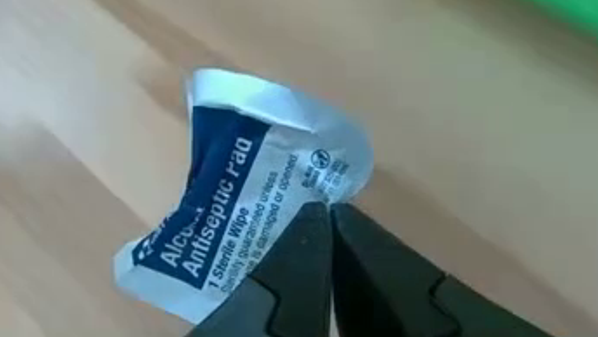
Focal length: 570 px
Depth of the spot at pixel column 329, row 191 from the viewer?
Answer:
0.110 metres.
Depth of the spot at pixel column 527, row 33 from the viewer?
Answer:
0.169 metres.
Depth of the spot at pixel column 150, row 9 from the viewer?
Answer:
0.192 metres.
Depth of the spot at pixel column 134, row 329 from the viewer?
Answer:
0.165 metres.
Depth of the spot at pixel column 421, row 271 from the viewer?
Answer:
0.077 metres.
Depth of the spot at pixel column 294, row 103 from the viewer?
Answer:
0.109 metres.
